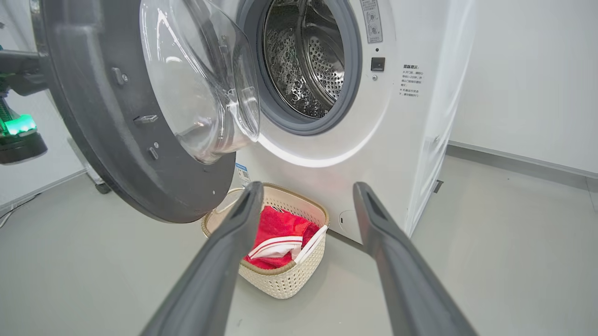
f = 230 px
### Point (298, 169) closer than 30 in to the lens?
Yes.

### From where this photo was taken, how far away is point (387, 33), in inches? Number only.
13

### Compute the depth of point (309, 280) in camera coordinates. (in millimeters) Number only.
536

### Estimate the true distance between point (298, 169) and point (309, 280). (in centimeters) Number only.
26

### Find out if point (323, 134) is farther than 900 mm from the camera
No.

